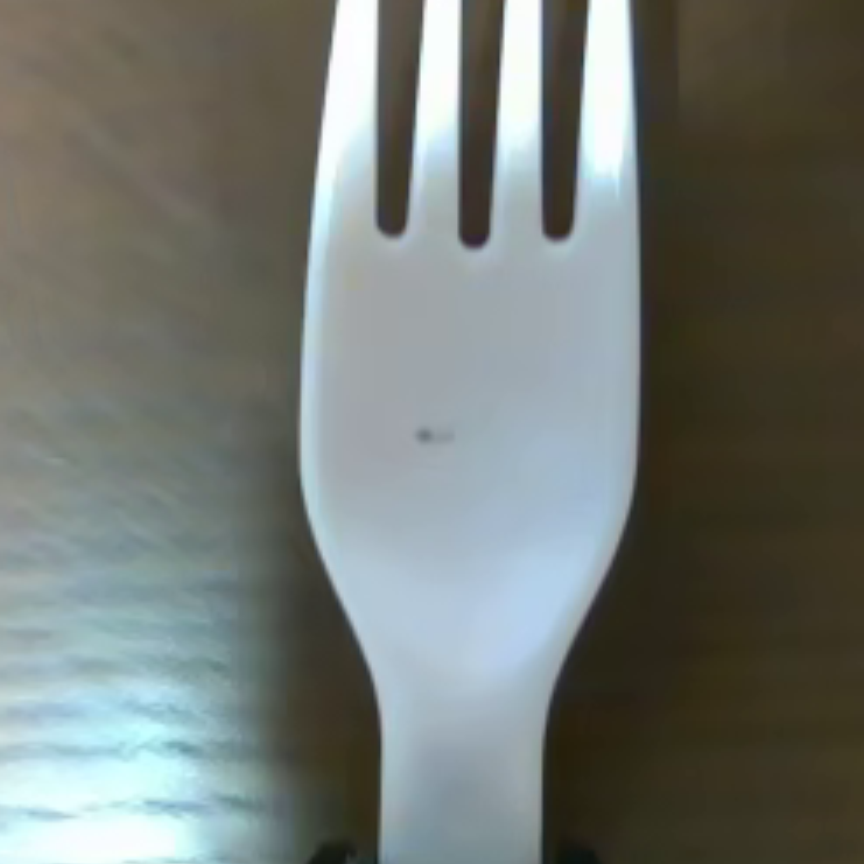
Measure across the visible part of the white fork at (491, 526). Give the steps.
Real size ≈ 2.4 cm
Edge pixels: (313, 526), (620, 526)
Size in the image = 620 - 313 = 307 px
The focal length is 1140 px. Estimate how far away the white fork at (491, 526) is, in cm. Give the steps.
Depth = focal length * real size / size in the image = 1140 * 2.4 / 307 = 8.9 cm
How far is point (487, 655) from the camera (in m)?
0.089
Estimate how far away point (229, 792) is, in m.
0.102
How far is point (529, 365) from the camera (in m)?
0.088
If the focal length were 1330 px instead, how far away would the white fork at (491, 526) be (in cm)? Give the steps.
Depth = focal length * real size / size in the image = 1330 * 2.4 / 307 = 10.4 cm
